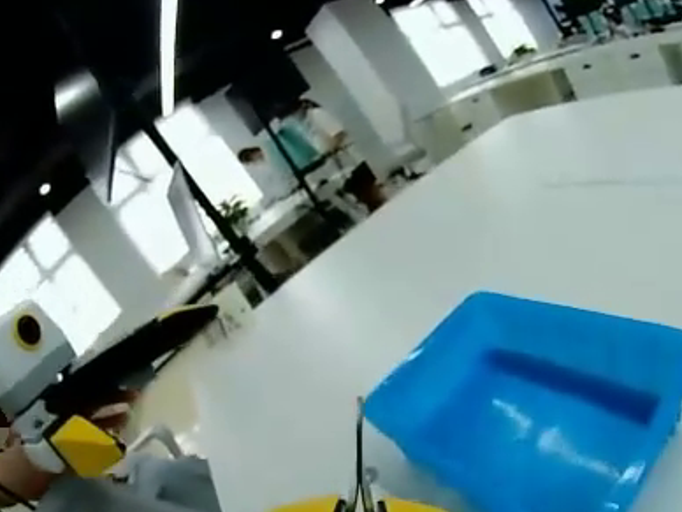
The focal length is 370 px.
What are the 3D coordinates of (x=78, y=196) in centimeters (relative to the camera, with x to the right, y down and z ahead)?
(-304.4, -83.7, 352.7)

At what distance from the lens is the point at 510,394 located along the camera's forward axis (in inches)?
8.47

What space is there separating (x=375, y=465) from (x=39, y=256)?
4728 millimetres

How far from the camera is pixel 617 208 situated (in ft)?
1.058

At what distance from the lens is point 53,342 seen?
0.206m

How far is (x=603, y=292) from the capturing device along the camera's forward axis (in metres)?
0.242

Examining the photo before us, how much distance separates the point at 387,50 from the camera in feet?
12.308

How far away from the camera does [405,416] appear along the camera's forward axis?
227mm

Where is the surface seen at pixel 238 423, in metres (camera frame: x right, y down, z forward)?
(-0.124, 0.193, 0.395)

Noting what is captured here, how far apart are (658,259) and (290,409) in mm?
381

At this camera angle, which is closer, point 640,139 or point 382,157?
point 640,139

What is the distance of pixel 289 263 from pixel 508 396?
2790 mm

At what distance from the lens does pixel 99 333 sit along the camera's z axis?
11.838 feet

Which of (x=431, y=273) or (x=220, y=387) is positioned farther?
(x=220, y=387)

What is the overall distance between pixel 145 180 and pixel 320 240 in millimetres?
2466

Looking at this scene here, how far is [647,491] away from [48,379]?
14.45 inches

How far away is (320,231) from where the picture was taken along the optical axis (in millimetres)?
2809

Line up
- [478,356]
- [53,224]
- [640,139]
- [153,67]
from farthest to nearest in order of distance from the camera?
[53,224], [153,67], [640,139], [478,356]

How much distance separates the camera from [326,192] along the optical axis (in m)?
2.226

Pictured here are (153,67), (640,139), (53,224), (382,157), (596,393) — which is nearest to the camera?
(596,393)

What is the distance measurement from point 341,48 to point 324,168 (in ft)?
7.782

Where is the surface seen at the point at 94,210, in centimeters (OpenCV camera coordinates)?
(-283.8, -64.9, 360.8)

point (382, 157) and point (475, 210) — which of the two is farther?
point (382, 157)
